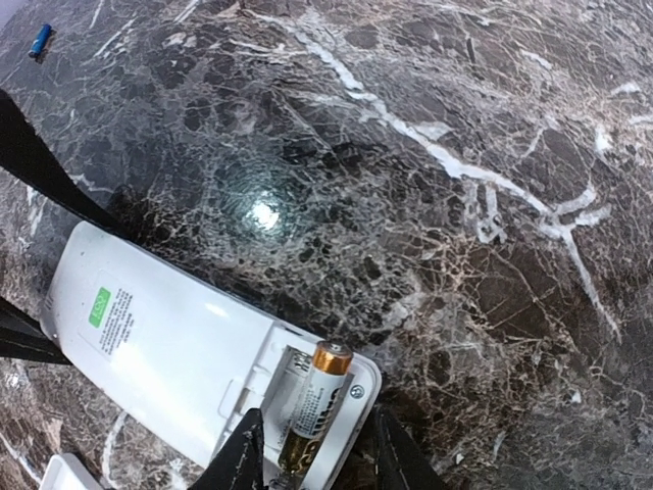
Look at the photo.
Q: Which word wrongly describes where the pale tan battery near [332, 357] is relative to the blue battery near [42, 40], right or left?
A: left
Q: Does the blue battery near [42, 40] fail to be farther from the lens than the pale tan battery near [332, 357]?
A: no
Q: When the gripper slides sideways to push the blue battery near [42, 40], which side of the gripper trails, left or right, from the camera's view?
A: right
